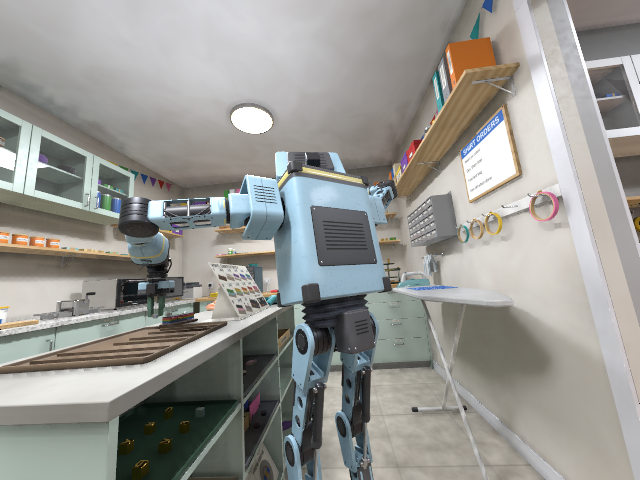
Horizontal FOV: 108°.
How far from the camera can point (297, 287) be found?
701 mm

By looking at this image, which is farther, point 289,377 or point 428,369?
point 428,369

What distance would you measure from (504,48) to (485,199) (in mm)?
730

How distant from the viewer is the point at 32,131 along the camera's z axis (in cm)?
158.2

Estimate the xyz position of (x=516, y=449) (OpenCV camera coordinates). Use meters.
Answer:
(1.075, 1.146, 1.269)

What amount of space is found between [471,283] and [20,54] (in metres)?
3.276

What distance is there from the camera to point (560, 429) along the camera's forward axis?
99.9cm

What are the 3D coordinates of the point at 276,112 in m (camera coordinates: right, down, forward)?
(-0.402, -1.178, 2.142)

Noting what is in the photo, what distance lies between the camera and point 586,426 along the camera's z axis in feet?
2.907

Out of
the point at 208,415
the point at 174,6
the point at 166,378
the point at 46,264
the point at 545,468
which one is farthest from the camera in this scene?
the point at 46,264

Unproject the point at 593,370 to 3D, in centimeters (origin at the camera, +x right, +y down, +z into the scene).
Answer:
(99.4, 47.4, 84.2)

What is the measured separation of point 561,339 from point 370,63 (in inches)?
77.94

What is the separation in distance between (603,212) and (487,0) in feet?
3.936

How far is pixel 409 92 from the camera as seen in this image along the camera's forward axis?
2027 mm

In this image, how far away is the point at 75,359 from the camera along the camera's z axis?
0.551m

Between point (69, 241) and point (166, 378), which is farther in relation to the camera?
point (69, 241)

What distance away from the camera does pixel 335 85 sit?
6.205ft

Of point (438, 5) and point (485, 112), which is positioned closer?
point (485, 112)

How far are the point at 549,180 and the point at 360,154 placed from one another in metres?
2.274

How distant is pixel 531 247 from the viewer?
3.491 ft

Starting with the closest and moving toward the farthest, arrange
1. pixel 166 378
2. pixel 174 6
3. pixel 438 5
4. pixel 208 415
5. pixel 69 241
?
1. pixel 166 378
2. pixel 208 415
3. pixel 174 6
4. pixel 438 5
5. pixel 69 241

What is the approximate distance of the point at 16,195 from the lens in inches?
59.89

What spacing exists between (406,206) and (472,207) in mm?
1381
